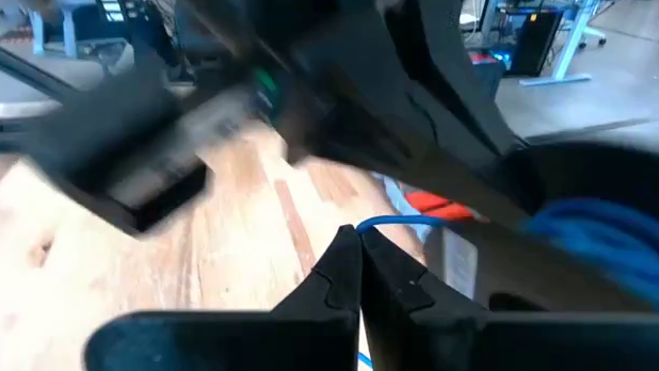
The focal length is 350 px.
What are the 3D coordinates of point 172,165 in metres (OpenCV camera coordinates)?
(-0.044, -0.006, 0.097)

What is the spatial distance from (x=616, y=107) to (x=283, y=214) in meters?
2.937

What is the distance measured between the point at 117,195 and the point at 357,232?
0.208 feet

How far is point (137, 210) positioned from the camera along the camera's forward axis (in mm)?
97

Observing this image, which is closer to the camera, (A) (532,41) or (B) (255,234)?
(B) (255,234)

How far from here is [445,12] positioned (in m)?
0.106

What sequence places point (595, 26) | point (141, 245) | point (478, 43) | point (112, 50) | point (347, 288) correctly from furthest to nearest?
point (595, 26) → point (478, 43) → point (112, 50) → point (141, 245) → point (347, 288)

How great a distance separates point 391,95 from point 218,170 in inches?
14.13

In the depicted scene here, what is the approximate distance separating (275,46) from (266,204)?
289 millimetres

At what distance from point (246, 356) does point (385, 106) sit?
7.9cm

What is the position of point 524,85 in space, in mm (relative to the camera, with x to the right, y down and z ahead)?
(1520, -779, 2698)

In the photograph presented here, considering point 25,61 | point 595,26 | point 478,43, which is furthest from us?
point 595,26

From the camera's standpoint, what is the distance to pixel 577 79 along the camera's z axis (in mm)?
2801

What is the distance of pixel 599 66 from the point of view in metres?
3.012

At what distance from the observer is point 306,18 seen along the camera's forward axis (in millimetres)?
97

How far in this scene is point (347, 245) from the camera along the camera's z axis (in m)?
0.089

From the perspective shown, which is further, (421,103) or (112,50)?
(112,50)

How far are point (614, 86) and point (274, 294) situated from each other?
340.3 cm

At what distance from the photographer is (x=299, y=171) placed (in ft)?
1.385

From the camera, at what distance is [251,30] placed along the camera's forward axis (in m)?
0.096

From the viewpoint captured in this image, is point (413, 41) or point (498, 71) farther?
point (498, 71)

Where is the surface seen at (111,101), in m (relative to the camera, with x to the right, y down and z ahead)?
(-0.046, -0.018, 0.072)

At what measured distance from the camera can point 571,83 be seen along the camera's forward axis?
8.954ft
